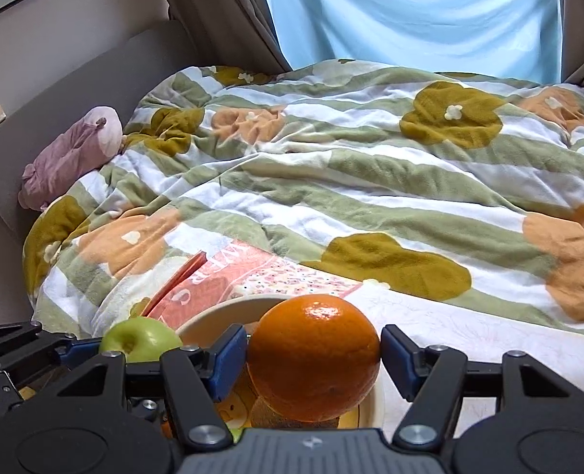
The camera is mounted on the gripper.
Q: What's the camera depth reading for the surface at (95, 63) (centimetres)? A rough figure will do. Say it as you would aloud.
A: one hundred six centimetres
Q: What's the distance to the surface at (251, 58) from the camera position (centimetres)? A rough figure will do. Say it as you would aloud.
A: one hundred thirty-nine centimetres
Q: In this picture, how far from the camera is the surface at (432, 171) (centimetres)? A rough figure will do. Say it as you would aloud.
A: sixty-six centimetres
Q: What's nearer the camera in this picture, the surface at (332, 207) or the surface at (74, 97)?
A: the surface at (332, 207)
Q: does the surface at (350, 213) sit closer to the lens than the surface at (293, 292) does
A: no
